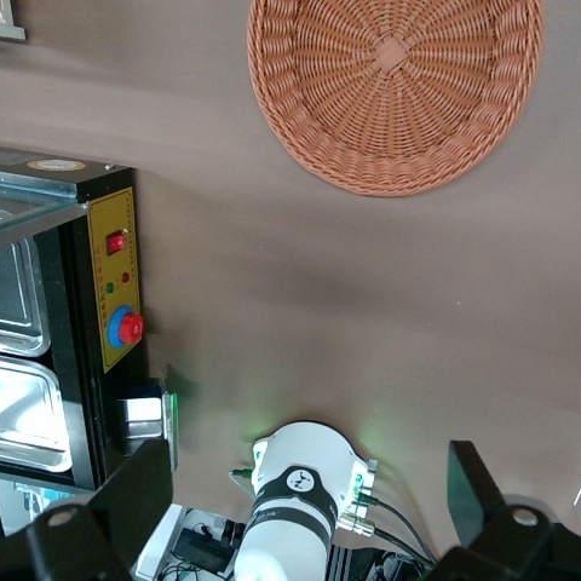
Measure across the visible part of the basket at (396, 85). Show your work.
Physical size ≈ 27.9 cm
Edges: (257, 98), (527, 98)
Apparent size = 527 - 257 = 270 px
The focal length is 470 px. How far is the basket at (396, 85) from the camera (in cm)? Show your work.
Distance from the camera = focal length * physical size / apparent size = 470 * 27.9 / 270 = 48.6 cm
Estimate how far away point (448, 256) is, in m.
0.604
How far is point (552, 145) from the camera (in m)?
0.533
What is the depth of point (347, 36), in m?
0.506
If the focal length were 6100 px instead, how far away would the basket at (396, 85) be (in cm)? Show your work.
Distance from the camera = focal length * physical size / apparent size = 6100 * 27.9 / 270 = 630.3 cm
